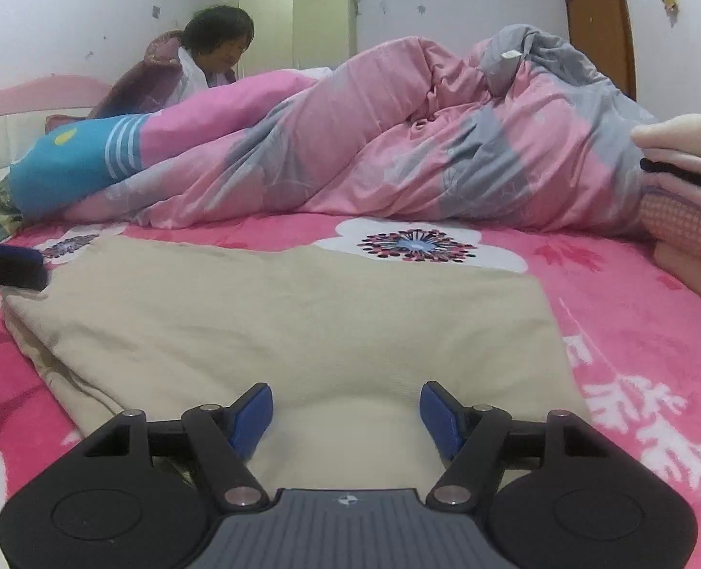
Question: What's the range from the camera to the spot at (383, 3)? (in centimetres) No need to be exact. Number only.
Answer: 195

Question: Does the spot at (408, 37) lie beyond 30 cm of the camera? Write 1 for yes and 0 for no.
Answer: 1

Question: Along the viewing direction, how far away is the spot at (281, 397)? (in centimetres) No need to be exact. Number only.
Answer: 14

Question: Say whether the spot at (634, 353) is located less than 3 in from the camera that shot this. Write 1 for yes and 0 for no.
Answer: 0

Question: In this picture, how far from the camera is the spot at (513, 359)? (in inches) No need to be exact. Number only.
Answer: 6

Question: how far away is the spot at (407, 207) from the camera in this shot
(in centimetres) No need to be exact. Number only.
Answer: 49

